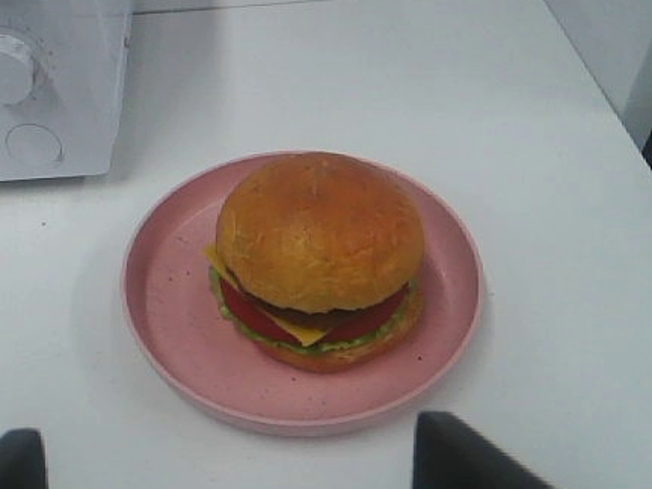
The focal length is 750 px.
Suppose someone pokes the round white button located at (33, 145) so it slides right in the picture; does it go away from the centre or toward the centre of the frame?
toward the centre

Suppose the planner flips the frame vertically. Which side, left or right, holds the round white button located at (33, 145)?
left

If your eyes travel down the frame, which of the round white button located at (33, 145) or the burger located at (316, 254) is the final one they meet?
the burger

